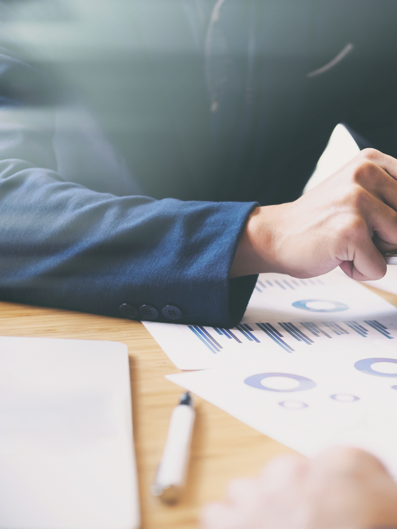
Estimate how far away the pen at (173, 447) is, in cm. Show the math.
Edge pixels: (190, 395), (162, 501)
Real size parallel to the image plane ≈ 6.0 cm
Size in pixels = √((190 − 162)² + (501 − 395)²) = 110 px
Focal length ≈ 1170 px
Distance = focal length × real size / size in pixels = 1170 × 6.0 / 110 = 63.8 cm
